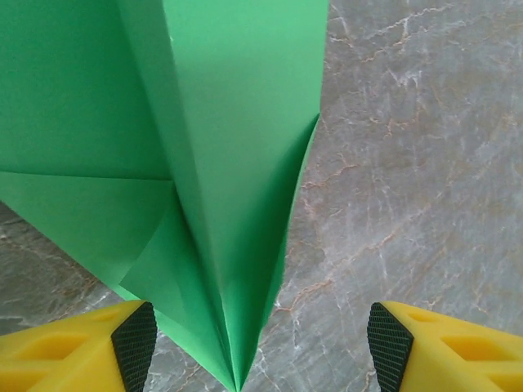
Where does the green paper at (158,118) sit laterally compared with the fingertips? Answer in centimetres. Use signs: + is right. Answer: -3
Tool tip moves 7.8 centimeters along its heading. Still short of the green paper afterwards? (Y/N) Answer: N
Up or down in my own frame, to aim at the green paper? Answer: up
